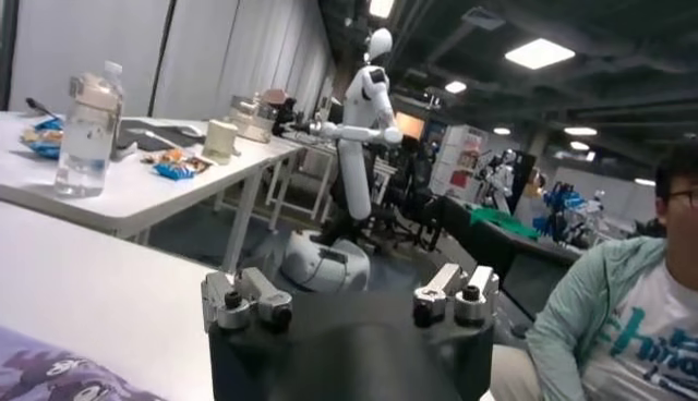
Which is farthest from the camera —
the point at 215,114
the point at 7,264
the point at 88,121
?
the point at 215,114

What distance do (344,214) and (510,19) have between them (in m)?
4.39

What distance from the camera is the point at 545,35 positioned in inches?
198.91

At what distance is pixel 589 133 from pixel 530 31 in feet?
9.92

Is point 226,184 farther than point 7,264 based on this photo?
Yes

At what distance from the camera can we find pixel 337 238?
7.876 feet

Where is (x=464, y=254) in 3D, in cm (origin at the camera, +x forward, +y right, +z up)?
(404.7, 124.6, -55.9)

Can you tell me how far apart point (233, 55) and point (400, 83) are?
410.7 cm

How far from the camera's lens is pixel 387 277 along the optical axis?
294.7cm

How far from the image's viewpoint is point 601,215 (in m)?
6.73

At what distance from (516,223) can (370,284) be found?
3.678ft

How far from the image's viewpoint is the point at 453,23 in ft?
19.18

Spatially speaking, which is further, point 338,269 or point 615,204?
point 615,204

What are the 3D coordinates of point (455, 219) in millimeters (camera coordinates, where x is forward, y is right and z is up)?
(2656, 753, -110)

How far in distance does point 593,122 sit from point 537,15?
3020 mm

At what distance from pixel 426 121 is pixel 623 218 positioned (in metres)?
4.20

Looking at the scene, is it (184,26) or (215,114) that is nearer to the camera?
(184,26)

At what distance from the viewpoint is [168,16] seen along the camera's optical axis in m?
2.70

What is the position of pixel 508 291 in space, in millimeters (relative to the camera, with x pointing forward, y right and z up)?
(2254, 976, -545)

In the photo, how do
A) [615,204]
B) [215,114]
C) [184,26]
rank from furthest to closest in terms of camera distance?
1. [615,204]
2. [215,114]
3. [184,26]

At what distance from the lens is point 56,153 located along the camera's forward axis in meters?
0.74

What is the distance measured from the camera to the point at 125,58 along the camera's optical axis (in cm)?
240.3

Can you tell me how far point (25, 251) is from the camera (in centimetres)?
42.8
